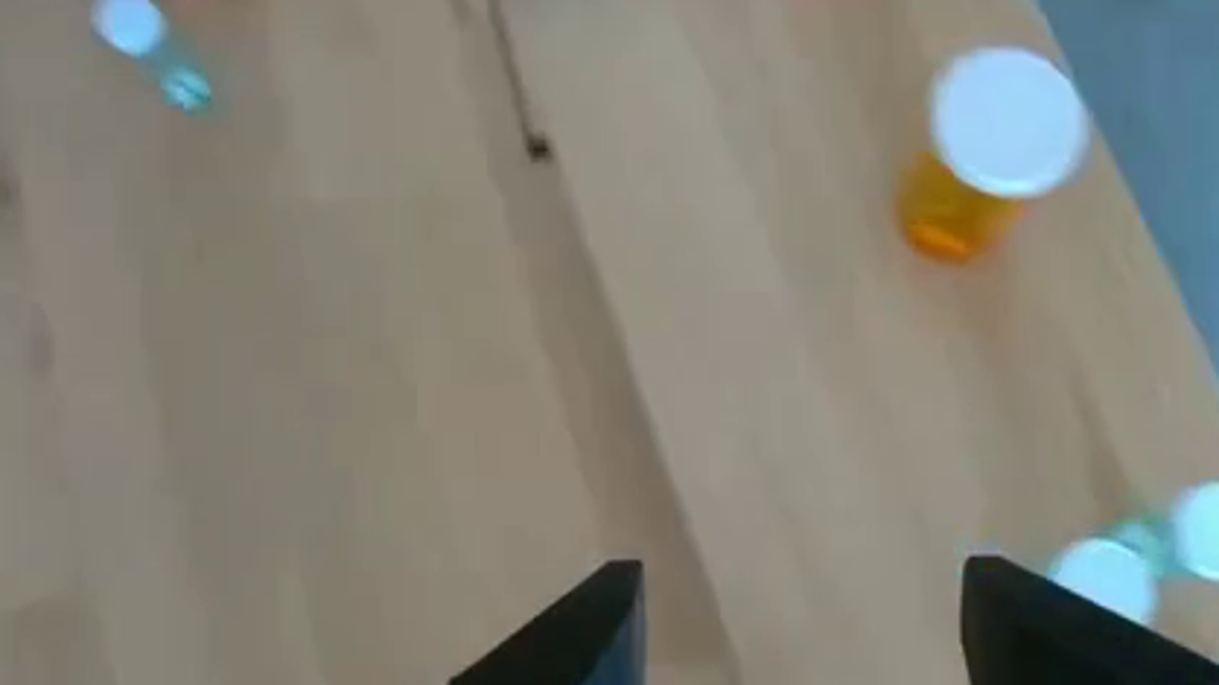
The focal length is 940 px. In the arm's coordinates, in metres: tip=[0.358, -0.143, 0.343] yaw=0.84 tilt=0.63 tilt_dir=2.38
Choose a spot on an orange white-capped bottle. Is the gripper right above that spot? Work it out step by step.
Orange white-capped bottle: pixel (1007, 118)
Spot straight below the gripper: (728, 659)
Offset right in the image ~ 0.078 m
Offset up in the image ~ 0.151 m
Image right, in the arm's axes = (cos(yaw), sin(yaw)) = (cos(0.84), sin(0.84)) = (0.667, 0.745)
Image up, in the arm's axes = (-sin(yaw), cos(yaw)) = (-0.745, 0.667)
Move = offset right * image right + offset up * image up = 0.078 * (0.667, 0.745) + 0.151 * (-0.745, 0.667) = (-0.060, 0.159) m
Goal = tip + move = (0.358, -0.143) + (-0.060, 0.159) = (0.298, 0.016) m
Length of the move = sqrt((-0.060)**2 + 0.159**2) = 0.170 m
Lined up (within 0.02 m)? 0.170 >= 0.02, so no
